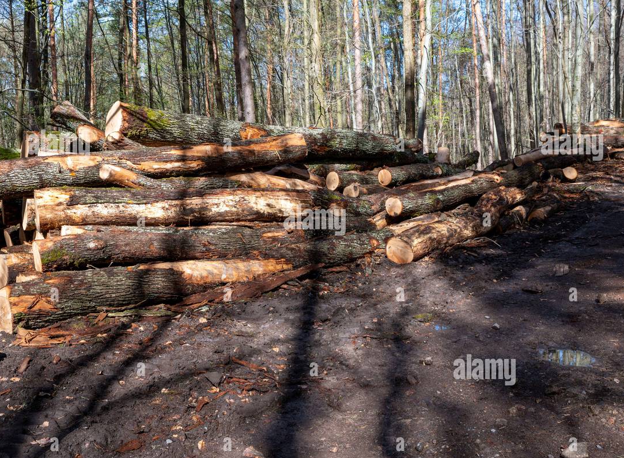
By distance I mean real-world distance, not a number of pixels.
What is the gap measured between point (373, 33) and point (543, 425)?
26862mm

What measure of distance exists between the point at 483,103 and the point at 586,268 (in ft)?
90.5

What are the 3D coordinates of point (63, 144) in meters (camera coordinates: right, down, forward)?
(-3.73, -1.27, 6.92)

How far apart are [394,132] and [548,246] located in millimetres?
22093

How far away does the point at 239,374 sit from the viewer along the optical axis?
4.20 meters

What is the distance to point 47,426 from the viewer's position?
11.1 ft

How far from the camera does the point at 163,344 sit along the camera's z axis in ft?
15.6

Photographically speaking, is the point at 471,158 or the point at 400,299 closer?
the point at 400,299

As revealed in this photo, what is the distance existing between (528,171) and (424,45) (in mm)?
5687

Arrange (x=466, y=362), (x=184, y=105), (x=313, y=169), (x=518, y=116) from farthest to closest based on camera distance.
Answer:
(x=518, y=116)
(x=184, y=105)
(x=313, y=169)
(x=466, y=362)

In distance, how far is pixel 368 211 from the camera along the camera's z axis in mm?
7989

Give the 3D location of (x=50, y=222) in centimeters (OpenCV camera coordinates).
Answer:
(-324, -8, 567)

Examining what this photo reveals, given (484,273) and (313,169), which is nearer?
(484,273)

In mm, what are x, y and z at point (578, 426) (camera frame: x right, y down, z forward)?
(1797, 1334, 3006)

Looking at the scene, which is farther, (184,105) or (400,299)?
(184,105)

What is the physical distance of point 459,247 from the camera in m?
7.32

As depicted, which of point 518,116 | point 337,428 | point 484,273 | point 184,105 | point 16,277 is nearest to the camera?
point 337,428

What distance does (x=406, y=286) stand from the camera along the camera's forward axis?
6.24 metres

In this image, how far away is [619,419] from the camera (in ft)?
9.85

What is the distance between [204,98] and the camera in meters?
30.4

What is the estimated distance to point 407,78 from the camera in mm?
13224

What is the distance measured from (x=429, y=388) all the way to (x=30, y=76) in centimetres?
1420

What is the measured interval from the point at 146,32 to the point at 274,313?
825 inches
